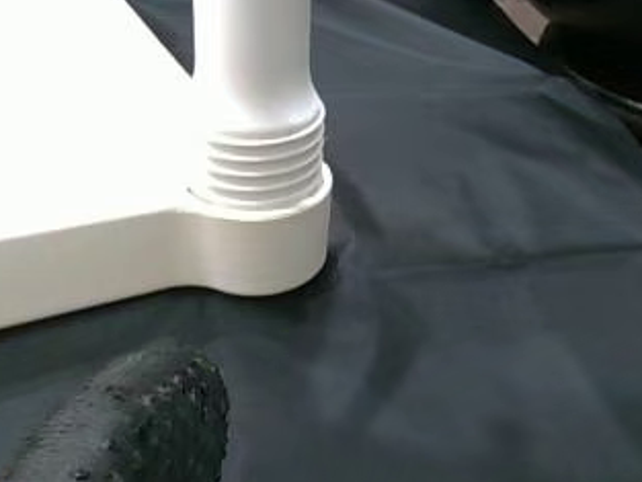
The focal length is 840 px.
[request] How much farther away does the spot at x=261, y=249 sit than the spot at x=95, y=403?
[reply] Roughly 22.3 centimetres.
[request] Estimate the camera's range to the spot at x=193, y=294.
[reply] Roughly 32.1 centimetres.
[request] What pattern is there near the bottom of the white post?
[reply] Raised horizontal rings run around the post near its bottom.
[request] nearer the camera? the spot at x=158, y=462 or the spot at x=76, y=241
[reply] The spot at x=158, y=462.
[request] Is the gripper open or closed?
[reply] It isn't clear, because only one dark, rough tip that may be a gripper finger can be seen at the bottom edge.
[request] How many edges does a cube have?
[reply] A cube has 12 edges.
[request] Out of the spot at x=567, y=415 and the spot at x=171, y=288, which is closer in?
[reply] The spot at x=567, y=415.
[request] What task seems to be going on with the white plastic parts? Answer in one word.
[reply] Assembly
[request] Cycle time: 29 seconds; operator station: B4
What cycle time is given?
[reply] 29 seconds
